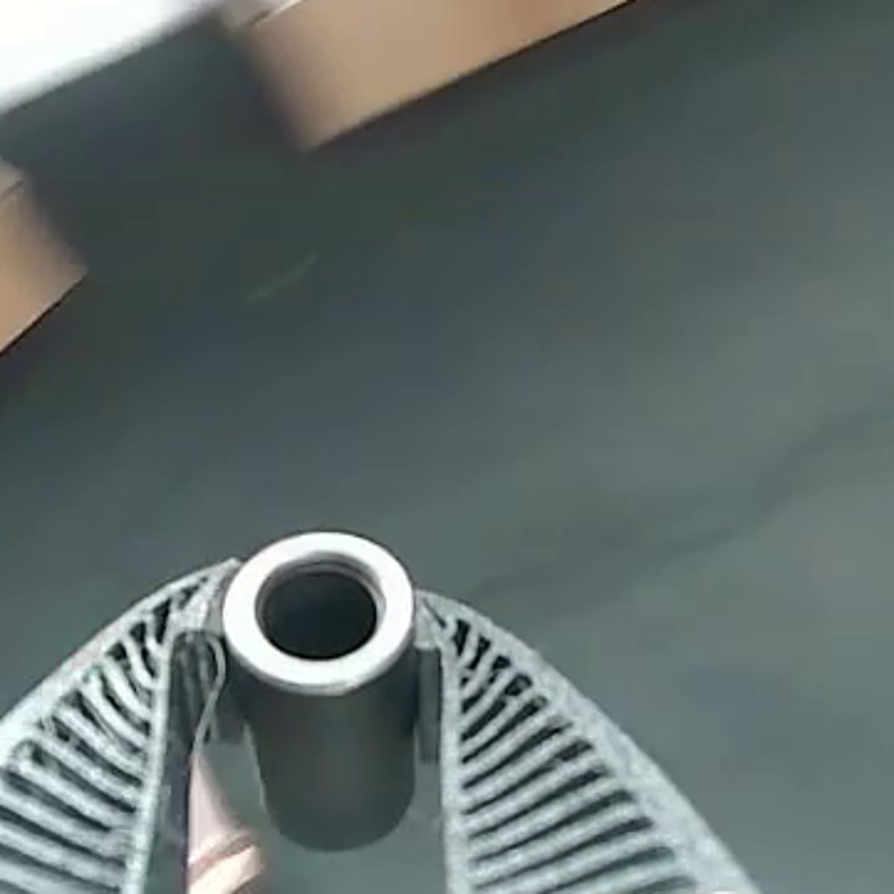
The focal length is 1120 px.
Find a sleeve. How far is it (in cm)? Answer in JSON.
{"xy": [315, 711], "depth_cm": 11.4}
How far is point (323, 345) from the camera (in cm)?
32.9
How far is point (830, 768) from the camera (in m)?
0.220
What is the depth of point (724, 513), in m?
0.257
